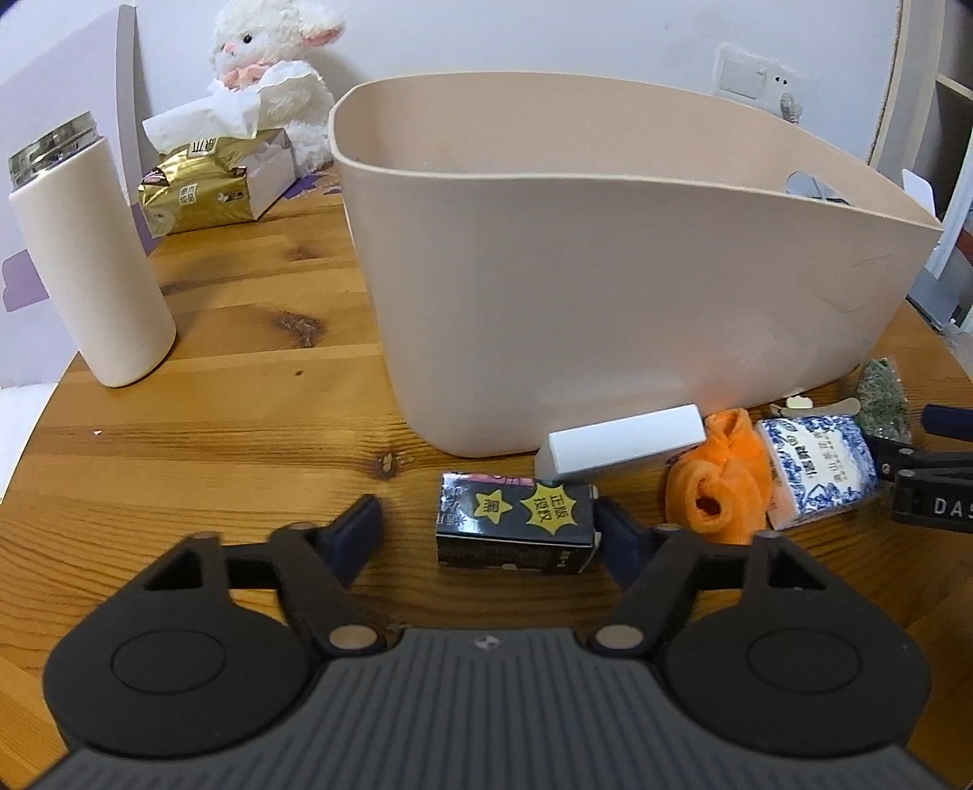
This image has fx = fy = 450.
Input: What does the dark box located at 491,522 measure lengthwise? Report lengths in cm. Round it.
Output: 5 centimetres end to end.
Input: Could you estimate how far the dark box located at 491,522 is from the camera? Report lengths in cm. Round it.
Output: That's 14 centimetres.
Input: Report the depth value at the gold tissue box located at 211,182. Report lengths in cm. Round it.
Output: Its depth is about 32 centimetres.
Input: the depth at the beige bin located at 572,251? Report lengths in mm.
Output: The beige bin located at 572,251 sits about 103 millimetres away.
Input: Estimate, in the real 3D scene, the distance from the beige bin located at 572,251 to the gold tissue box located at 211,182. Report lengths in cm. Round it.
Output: Straight line: 38 centimetres.
